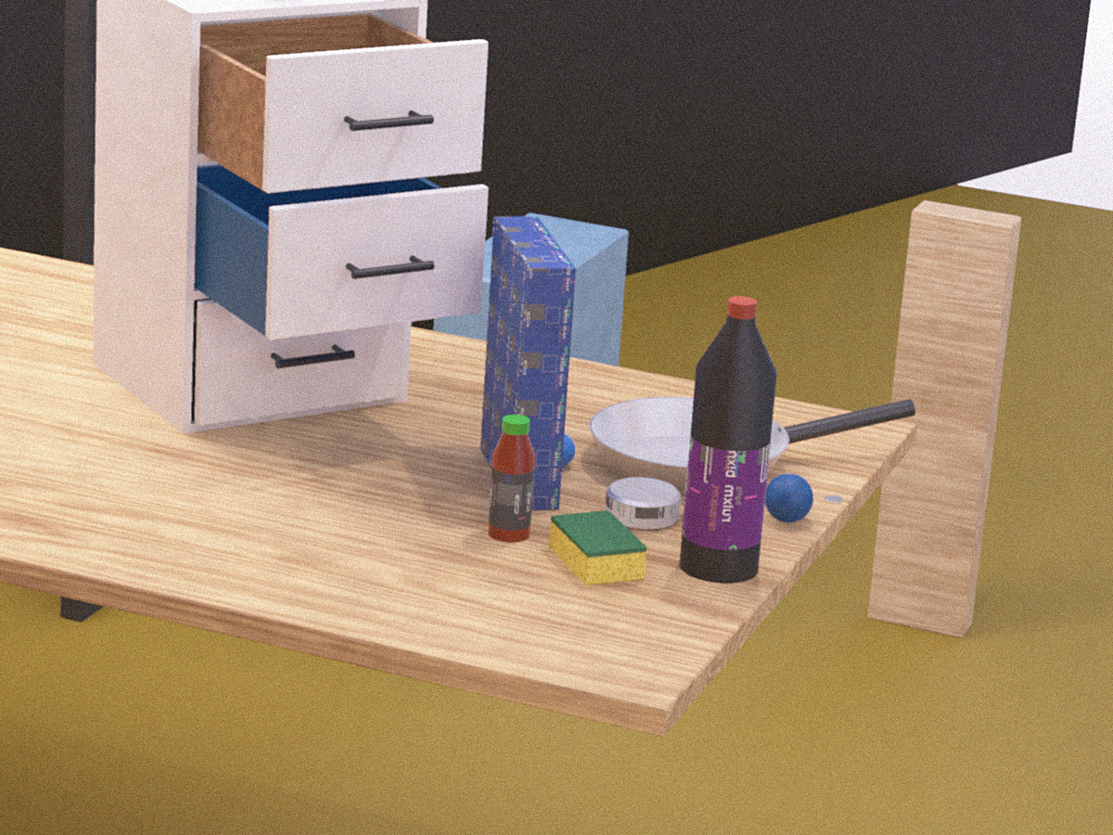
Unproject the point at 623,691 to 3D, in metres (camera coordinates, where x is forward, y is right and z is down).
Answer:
(3.022, 0.067, 0.275)

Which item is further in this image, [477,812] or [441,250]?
[477,812]

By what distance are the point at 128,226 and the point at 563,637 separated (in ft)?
2.903

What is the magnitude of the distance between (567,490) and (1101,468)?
9.019 ft

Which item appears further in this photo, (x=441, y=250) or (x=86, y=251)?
(x=86, y=251)

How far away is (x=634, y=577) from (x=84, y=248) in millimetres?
1808

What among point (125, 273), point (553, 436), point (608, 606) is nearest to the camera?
point (608, 606)

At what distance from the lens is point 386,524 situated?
339.1cm

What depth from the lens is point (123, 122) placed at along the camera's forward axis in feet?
11.955

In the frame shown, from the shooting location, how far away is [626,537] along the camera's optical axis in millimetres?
3297

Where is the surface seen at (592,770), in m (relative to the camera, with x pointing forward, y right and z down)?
(4.665, 0.055, 0.546)

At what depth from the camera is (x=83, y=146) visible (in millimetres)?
4765

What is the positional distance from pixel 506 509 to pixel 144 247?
0.612 metres

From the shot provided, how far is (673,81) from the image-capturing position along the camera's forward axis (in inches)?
274.65

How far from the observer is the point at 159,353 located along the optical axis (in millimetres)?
3644

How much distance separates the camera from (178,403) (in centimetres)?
361.4

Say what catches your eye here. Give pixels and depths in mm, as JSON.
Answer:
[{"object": "can", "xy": [644, 503], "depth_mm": 3409}, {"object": "bottle", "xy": [729, 452], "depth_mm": 3242}]

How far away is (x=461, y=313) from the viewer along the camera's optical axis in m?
3.536
